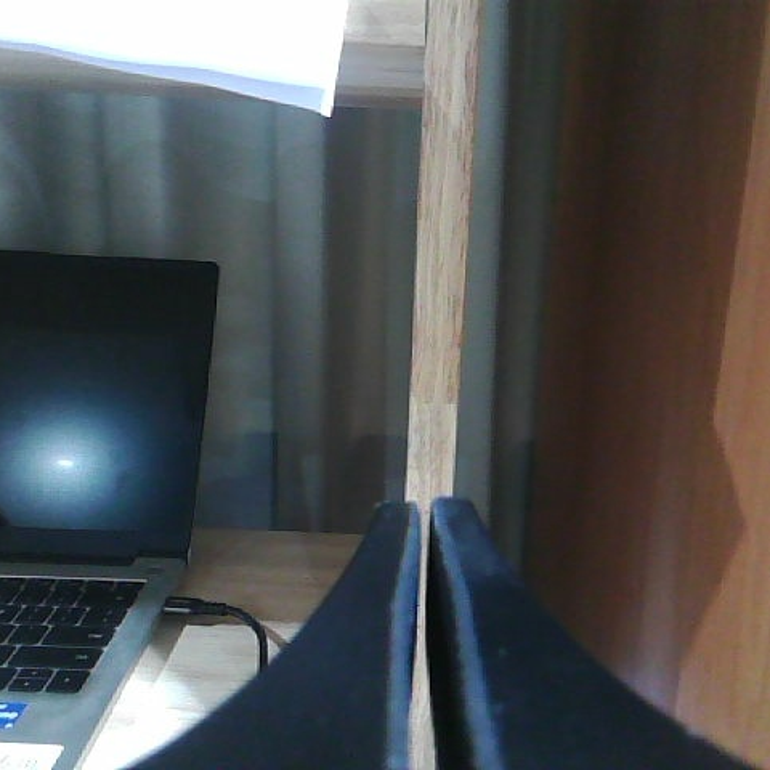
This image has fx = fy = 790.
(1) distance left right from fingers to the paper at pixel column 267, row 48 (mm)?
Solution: 41 to the left
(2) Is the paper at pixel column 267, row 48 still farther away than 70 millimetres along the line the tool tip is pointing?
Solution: yes
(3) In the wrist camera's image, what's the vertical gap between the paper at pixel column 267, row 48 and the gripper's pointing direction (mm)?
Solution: 72 up
